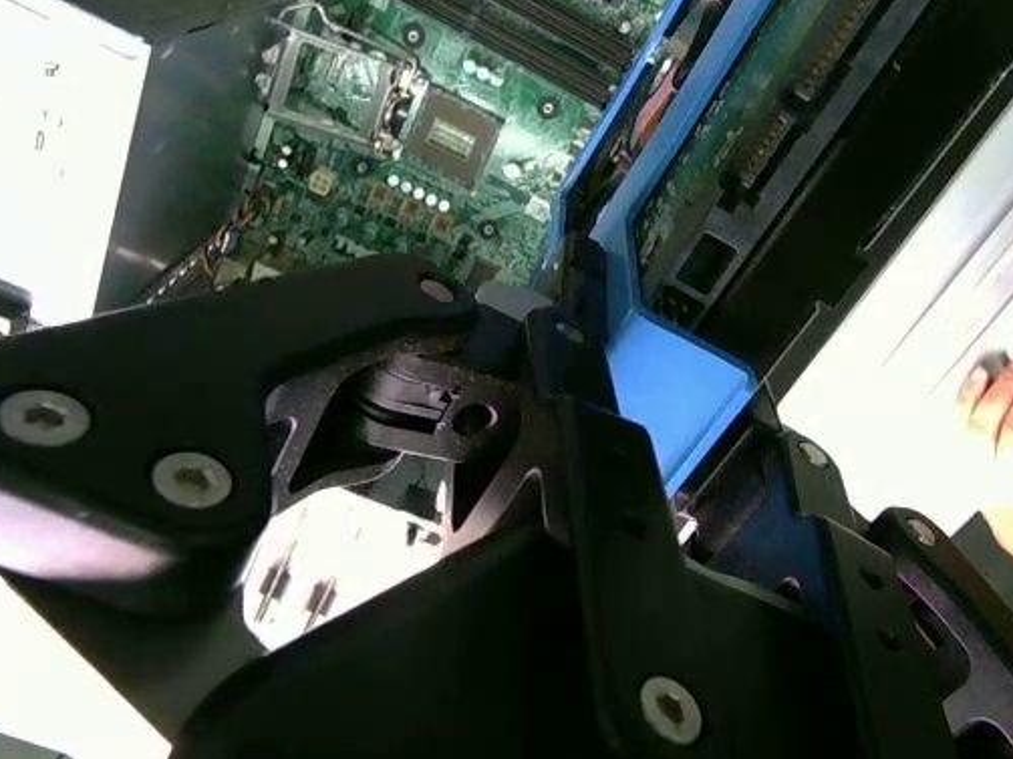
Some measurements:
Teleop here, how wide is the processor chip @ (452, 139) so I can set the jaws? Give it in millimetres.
41 millimeters

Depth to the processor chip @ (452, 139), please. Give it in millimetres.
418 millimeters

